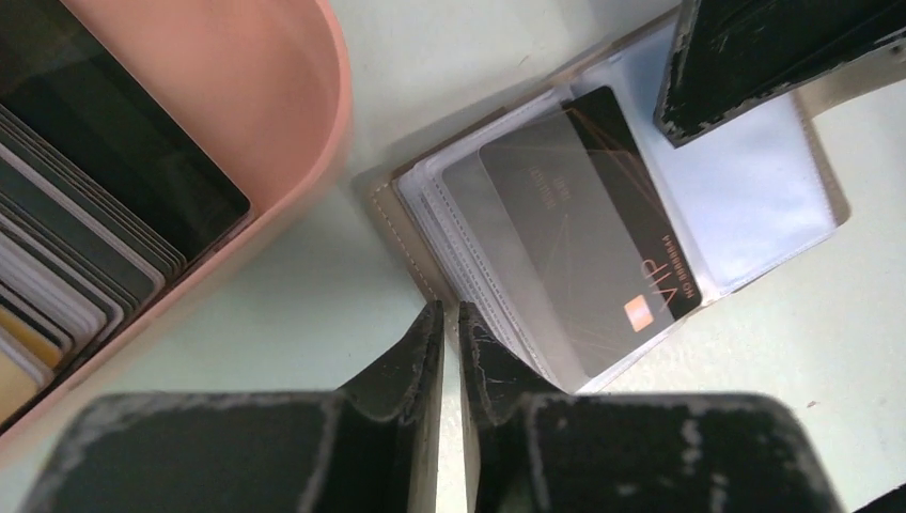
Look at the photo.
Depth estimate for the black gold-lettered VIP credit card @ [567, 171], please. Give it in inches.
5.9 in.
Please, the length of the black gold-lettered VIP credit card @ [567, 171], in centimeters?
8.3 cm.
